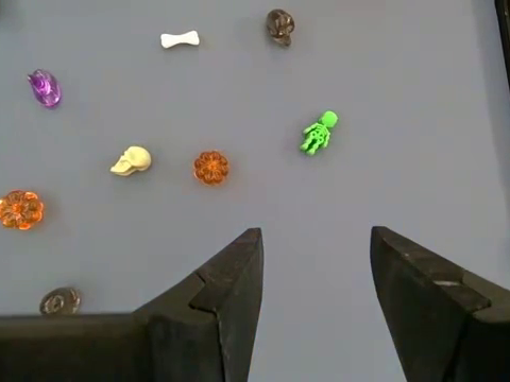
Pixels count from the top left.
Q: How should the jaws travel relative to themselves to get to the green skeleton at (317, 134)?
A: Right: 13 mm, up: 5 mm, forward: 149 mm.
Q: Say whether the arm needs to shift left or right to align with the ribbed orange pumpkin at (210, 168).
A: Left.
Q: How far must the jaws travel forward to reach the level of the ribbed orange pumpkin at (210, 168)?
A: 125 mm.
